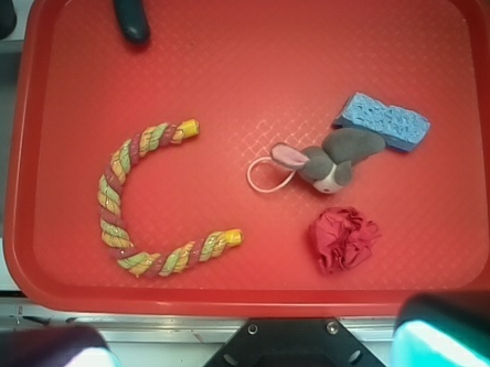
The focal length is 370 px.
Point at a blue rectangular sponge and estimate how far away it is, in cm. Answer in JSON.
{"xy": [383, 121], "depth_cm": 28.9}
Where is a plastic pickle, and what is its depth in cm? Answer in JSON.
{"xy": [131, 7], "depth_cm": 30.3}
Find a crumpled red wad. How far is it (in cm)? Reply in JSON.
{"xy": [343, 238], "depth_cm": 26.6}
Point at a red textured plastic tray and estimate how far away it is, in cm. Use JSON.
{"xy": [257, 31], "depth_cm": 31.9}
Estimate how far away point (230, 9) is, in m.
0.321
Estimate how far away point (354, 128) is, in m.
0.292
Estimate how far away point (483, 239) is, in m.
0.304
